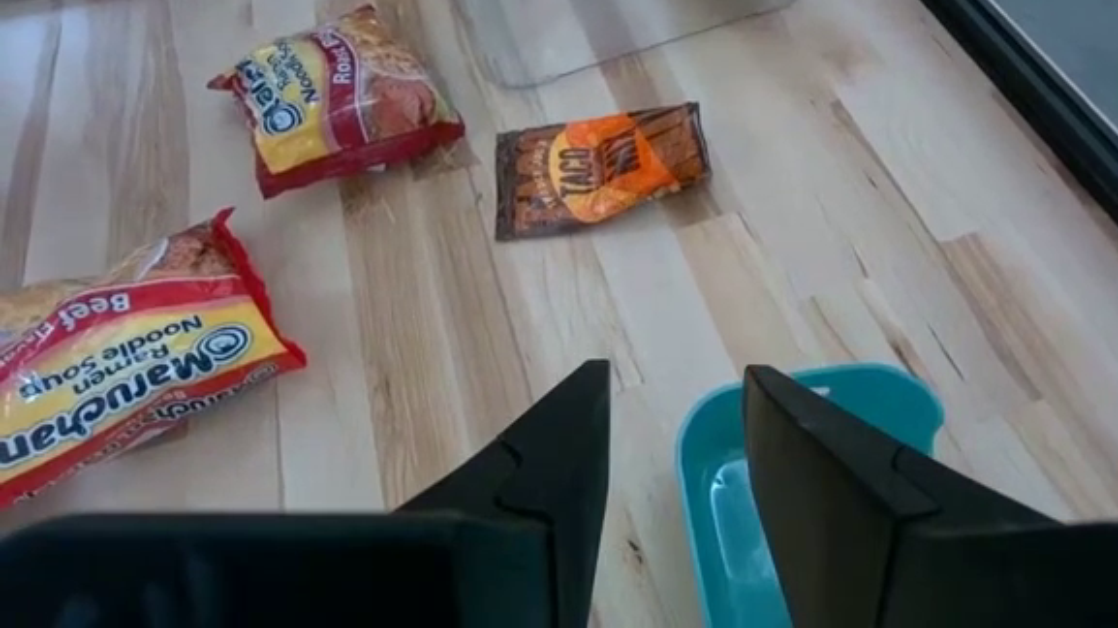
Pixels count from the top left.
[request] Farther one, the teal container at x=876, y=392 or the brown taco packet at x=584, y=169?
[reply] brown taco packet
[request] The brown taco packet at x=584, y=169 length? (Unit: centimeters) Digits only.
[reply] 12.1
